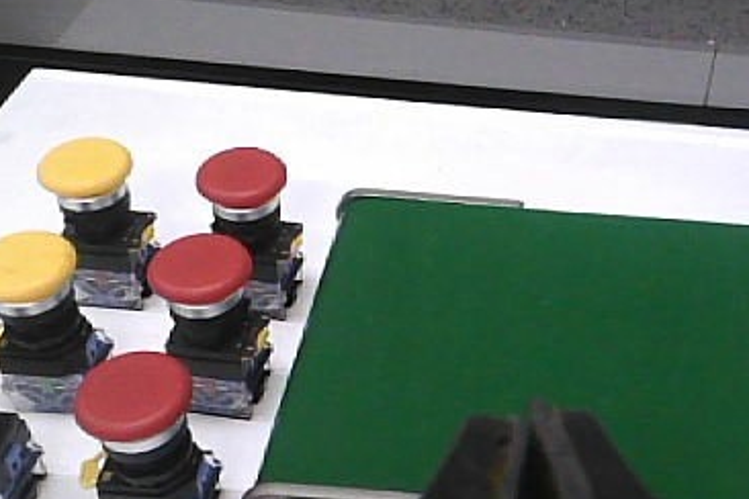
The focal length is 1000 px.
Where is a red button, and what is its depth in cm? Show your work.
Location: (136, 395)
Edges: (76, 396), (191, 396)
Apparent size = 191 - 76 = 115 px
Physical size ≈ 3.7 cm
Depth = focal length * physical size / apparent size = 1000 * 3.7 / 115 = 32.2 cm
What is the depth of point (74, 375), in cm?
41.0
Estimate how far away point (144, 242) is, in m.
0.459
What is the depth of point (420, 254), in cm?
40.7
